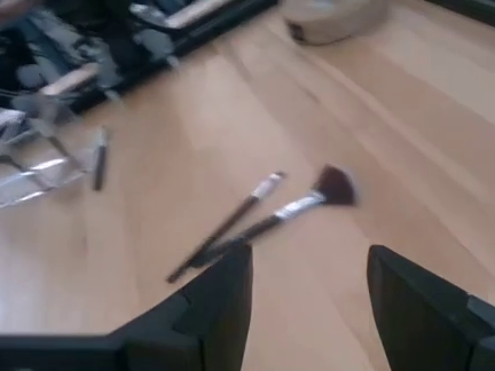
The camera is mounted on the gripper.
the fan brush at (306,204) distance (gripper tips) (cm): 21.0
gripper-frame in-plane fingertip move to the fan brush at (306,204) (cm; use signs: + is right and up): (1.6, -5.3)
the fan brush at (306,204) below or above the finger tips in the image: above
